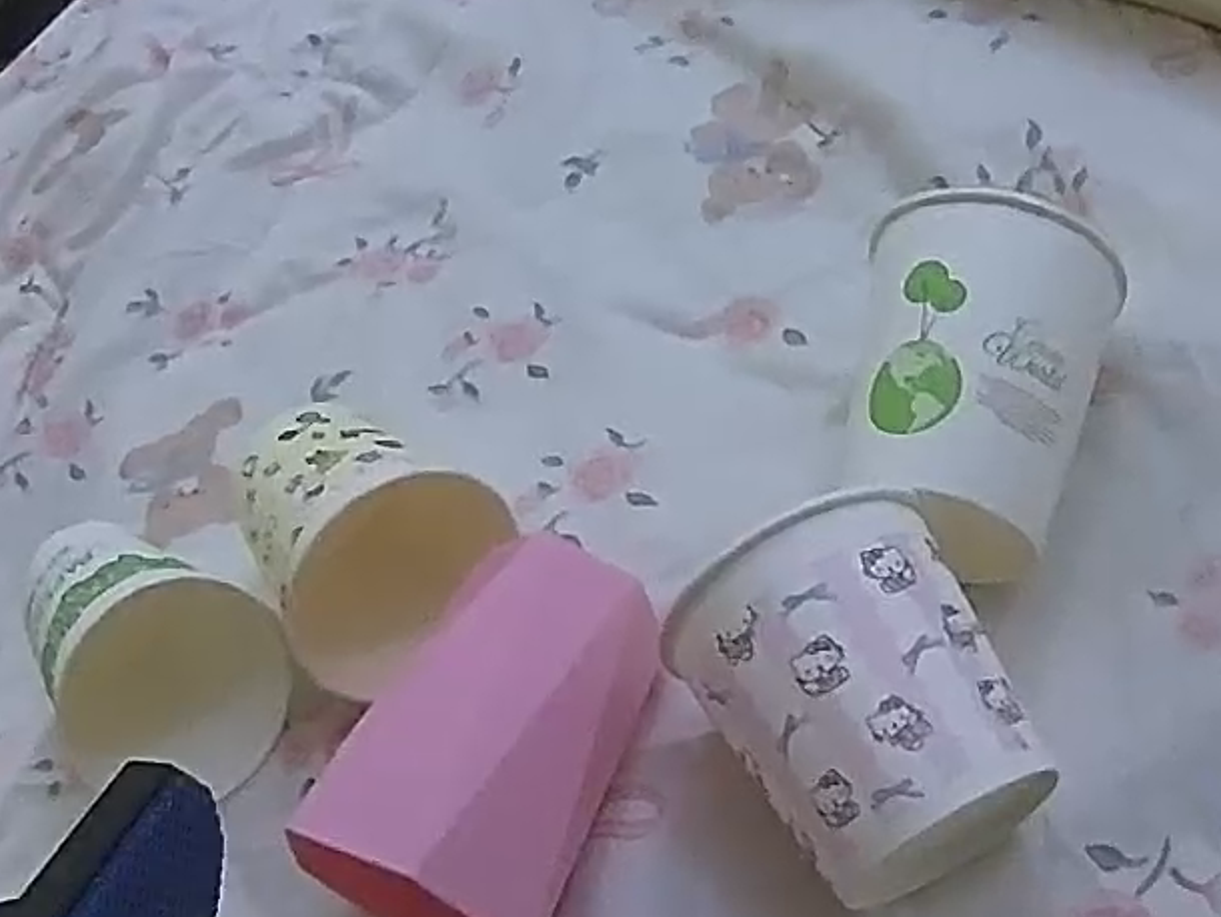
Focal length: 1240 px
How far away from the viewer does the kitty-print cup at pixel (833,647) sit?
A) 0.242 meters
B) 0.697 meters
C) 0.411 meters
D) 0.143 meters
A)
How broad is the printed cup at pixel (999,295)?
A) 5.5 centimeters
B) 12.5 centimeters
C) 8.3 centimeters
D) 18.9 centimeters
A)
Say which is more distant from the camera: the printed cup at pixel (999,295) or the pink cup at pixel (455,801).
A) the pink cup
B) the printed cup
B)
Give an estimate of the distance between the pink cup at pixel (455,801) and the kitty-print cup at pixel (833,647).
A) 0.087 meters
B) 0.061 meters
A)
